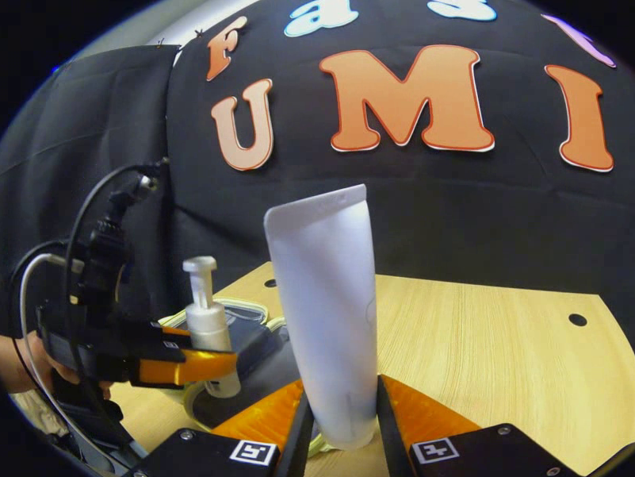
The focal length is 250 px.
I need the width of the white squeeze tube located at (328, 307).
3.4cm
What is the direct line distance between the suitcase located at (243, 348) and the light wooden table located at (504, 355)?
46.9cm
